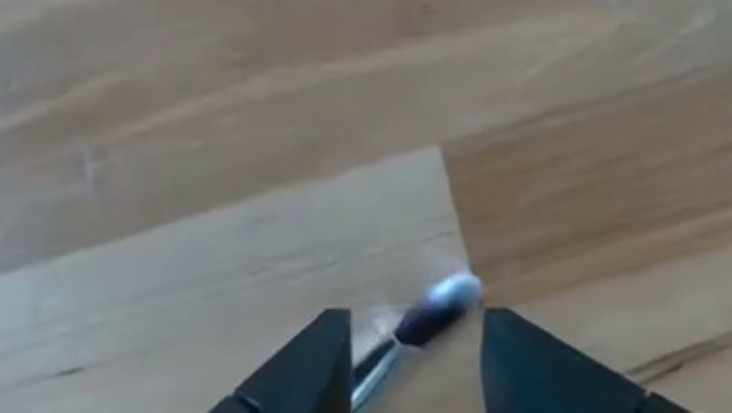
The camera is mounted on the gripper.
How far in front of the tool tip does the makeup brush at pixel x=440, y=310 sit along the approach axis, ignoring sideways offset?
0.9 centimeters
